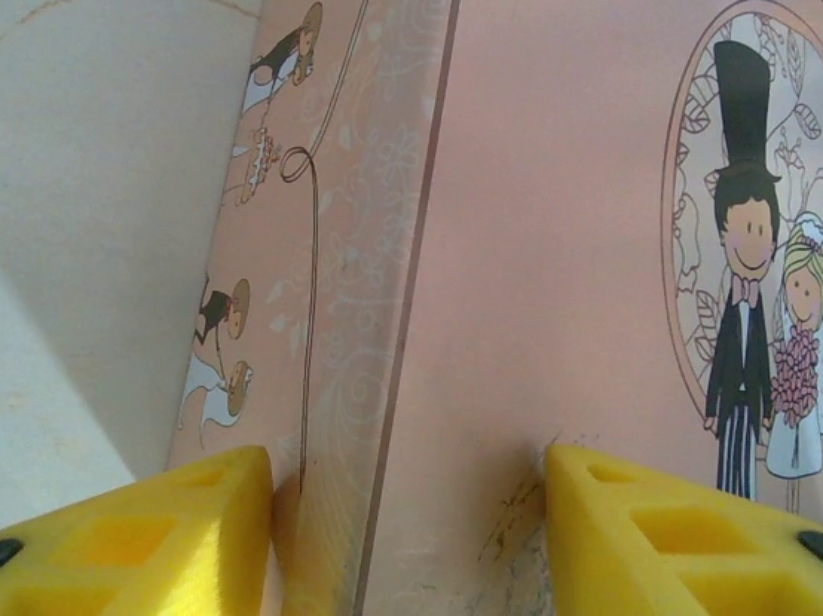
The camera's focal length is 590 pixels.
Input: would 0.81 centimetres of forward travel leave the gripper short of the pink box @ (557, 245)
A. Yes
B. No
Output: A
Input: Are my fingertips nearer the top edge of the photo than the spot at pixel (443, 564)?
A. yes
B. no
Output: A
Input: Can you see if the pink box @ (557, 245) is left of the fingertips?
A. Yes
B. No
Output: B
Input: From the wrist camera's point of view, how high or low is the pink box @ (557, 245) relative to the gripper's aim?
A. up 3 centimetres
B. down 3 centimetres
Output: A
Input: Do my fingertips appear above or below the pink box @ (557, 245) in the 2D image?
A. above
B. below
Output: B
